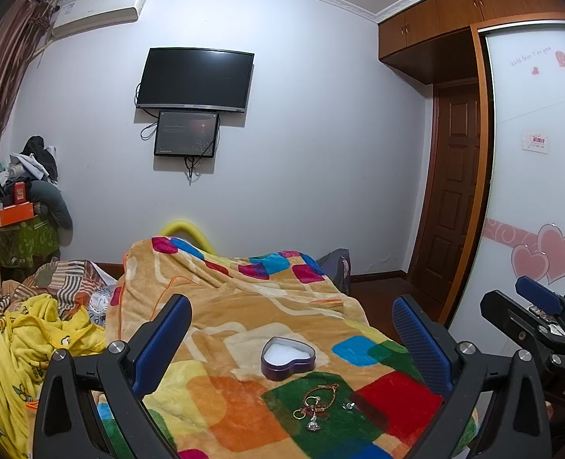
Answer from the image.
Q: Does the point at column 356, row 307 lie beyond 1 foot of the camera?
1. Yes 2. No
A: 1.
Q: Does the point at column 135, row 245 sit beyond the 1 foot mark from the camera?
1. Yes 2. No
A: 1.
Q: Which is closer to the camera if you compare the point at column 305, row 155 and the point at column 365, row 275?
1. the point at column 365, row 275 2. the point at column 305, row 155
A: 2.
Q: How do the point at column 159, row 227 and the point at column 183, row 414 compare, which is closer to the camera?
1. the point at column 183, row 414 2. the point at column 159, row 227
A: 1.
Q: depth from camera for the point at column 114, row 256
1. 1.6 feet 2. 4.7 feet 3. 2.8 feet 4. 7.9 feet
A: 2.
